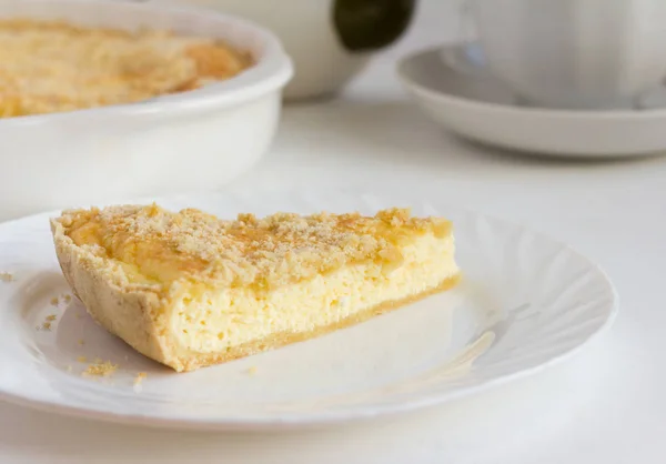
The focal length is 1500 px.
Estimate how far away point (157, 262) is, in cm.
42.6
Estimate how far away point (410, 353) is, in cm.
42.2
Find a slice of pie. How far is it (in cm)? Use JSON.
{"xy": [244, 275], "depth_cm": 42.2}
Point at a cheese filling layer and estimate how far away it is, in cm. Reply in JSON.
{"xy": [308, 299], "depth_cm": 43.9}
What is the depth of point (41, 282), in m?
0.455
